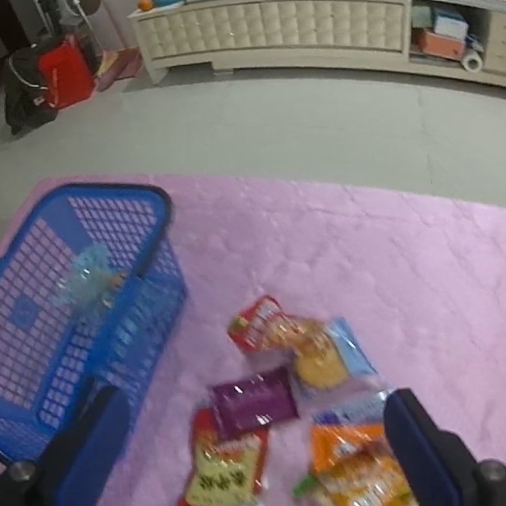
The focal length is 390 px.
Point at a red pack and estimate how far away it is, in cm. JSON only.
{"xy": [223, 484], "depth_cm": 29.2}
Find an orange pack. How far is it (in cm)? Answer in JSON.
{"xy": [367, 496], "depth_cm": 25.2}
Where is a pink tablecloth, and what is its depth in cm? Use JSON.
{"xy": [505, 315], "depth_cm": 33.4}
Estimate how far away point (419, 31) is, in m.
1.116
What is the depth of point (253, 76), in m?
1.412
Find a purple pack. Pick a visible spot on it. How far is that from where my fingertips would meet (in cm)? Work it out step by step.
Where the fingertips would meet: at (259, 394), depth ≈ 12.9 cm
Purple pack: at (254, 396), depth ≈ 33.3 cm
Forward = object depth − fingertip depth = 33.3 − 12.9 = 20.4 cm
Right of the fingertips ≈ -0.2 cm
Down from the fingertips ≈ 5.9 cm
Total distance = √(forward² + right² + down²) = √(20.4² + (-0.2)² + 5.9²) = 21.2 cm
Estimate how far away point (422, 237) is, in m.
0.397
